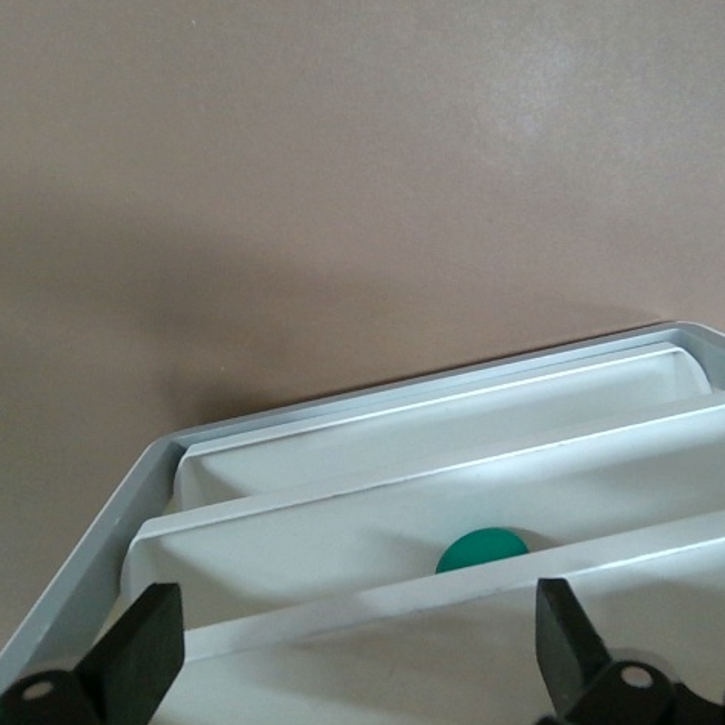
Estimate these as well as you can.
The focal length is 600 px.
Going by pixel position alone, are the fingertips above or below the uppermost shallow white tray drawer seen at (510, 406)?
In the photo, the fingertips are below the uppermost shallow white tray drawer seen at (510, 406).
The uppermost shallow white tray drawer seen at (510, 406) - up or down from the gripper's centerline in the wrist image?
In the wrist camera image, pointing straight at the uppermost shallow white tray drawer seen at (510, 406) requires the gripper to move up.
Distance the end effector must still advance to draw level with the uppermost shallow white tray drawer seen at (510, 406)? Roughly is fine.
In the gripper's forward direction, the gap from the tips to the uppermost shallow white tray drawer seen at (510, 406) measures 139 mm.
